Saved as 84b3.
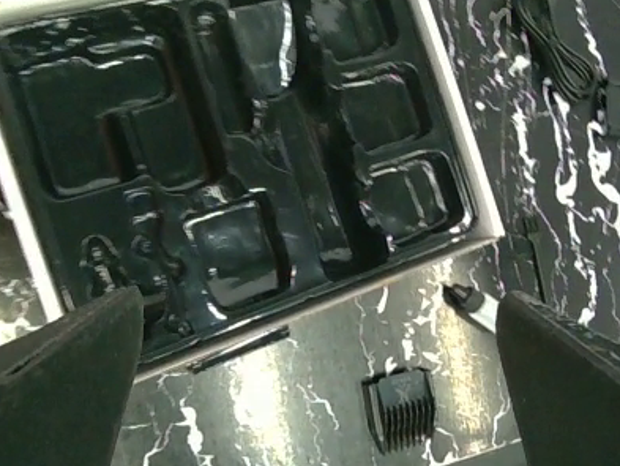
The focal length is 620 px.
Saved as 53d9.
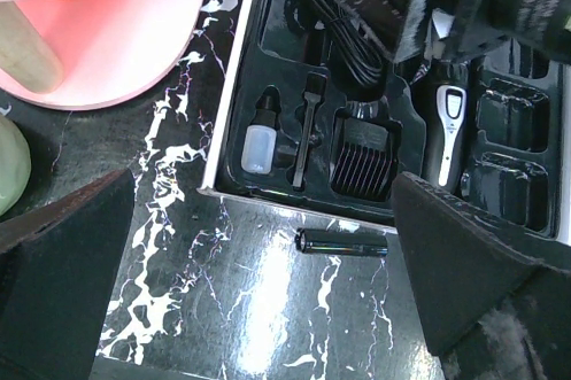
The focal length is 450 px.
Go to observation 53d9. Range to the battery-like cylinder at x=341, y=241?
34.4 cm.
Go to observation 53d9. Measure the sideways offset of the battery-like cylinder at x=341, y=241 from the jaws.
Right: 5.8 cm.
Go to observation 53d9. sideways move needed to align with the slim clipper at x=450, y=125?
Right: 13.8 cm.
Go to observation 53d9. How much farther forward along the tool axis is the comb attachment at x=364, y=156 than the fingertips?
10.7 cm.
